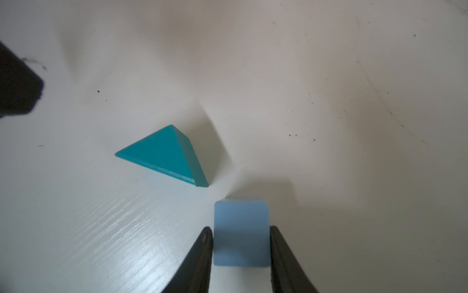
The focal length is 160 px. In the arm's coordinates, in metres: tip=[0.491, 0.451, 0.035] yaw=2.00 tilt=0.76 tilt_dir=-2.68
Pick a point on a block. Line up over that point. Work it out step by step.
Block: pixel (164, 153)
Going straight down, the gripper lands at: (236, 238)
Gap right in the picture ≈ -0.043 m
Gap up in the picture ≈ 0.044 m
Picture right, in the arm's axes = (cos(yaw), sin(yaw)) = (cos(2.00), sin(2.00)) = (-0.416, 0.909)
Picture up, in the arm's axes = (-sin(yaw), cos(yaw)) = (-0.909, -0.416)
Move = gap right · picture right + gap up · picture up = -0.043 · (-0.416, 0.909) + 0.044 · (-0.909, -0.416) = (-0.022, -0.057) m
Goal = tip + move = (0.491, 0.451) + (-0.022, -0.057) = (0.469, 0.394) m
Length of the move = √((-0.022)² + (-0.057)²) = 0.061 m
Lined up already (within 0.02 m)? 0.061 ≥ 0.02, so no
